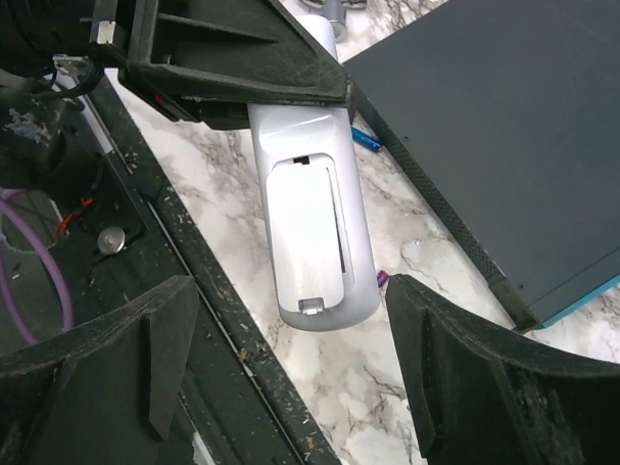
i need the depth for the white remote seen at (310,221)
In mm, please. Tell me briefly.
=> Roughly 164mm from the viewpoint.
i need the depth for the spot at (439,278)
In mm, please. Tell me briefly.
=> Roughly 361mm from the viewpoint.
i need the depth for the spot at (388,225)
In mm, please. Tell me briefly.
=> Roughly 380mm from the viewpoint.
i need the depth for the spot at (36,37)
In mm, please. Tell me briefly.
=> Roughly 189mm from the viewpoint.
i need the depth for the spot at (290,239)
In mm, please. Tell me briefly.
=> Roughly 163mm from the viewpoint.
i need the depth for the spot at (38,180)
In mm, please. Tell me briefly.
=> Roughly 349mm from the viewpoint.
